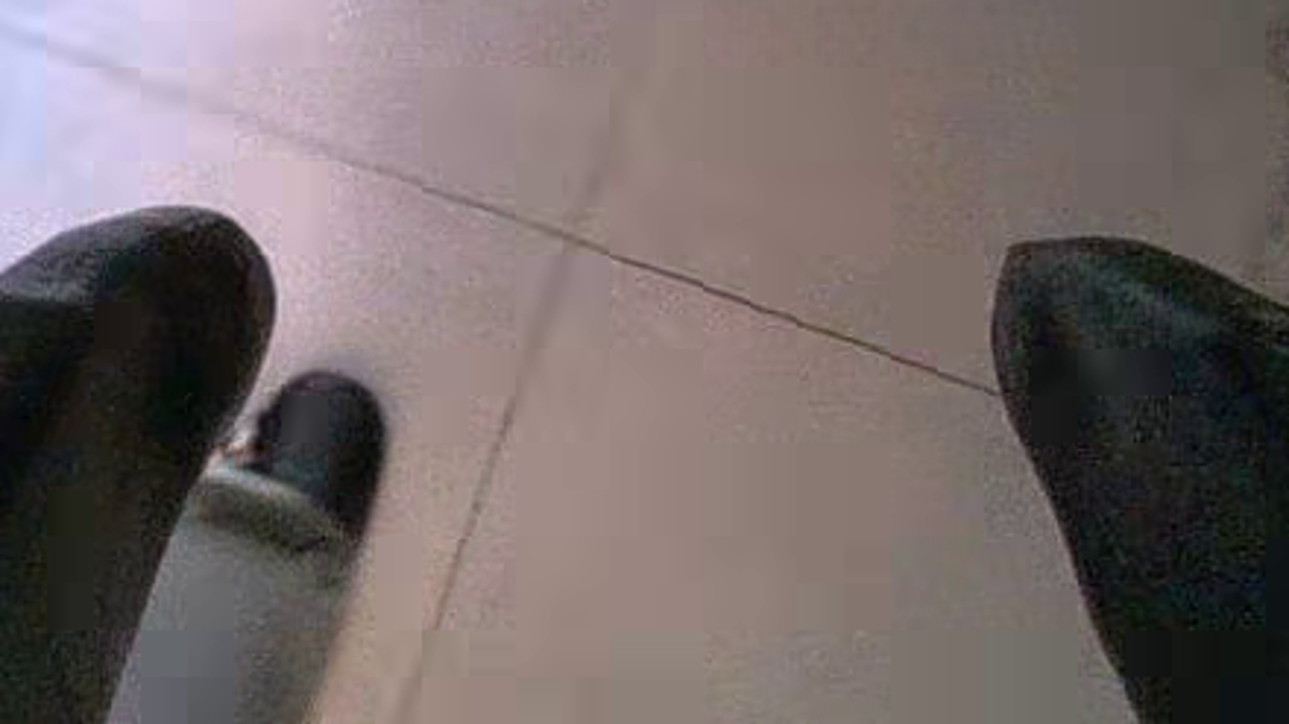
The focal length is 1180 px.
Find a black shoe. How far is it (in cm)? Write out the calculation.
Pixel: (317, 444)
Edge pixels: (271, 404), (379, 475)
Size in pixels = √((379 − 271)² + (475 − 404)²) = 129 px
Physical size ≈ 6.8 cm
Distance = focal length × physical size / size in pixels = 1180 × 6.8 / 129 = 62.2 cm
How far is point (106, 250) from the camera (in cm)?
8.5
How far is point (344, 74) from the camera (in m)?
0.640
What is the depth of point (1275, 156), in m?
0.658
